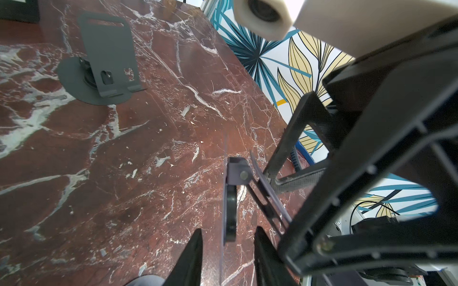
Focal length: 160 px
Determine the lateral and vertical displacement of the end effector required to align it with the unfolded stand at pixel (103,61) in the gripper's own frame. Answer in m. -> 0.150 left, 0.082 up
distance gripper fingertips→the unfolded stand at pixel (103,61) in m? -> 0.229
